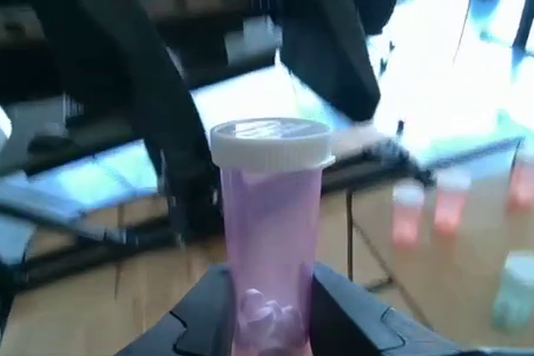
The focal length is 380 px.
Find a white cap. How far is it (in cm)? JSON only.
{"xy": [262, 145], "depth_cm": 7.6}
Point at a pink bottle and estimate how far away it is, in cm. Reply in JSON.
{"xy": [453, 178], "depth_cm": 34.2}
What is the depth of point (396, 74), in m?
2.769
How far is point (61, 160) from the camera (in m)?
0.907
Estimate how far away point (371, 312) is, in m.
0.074
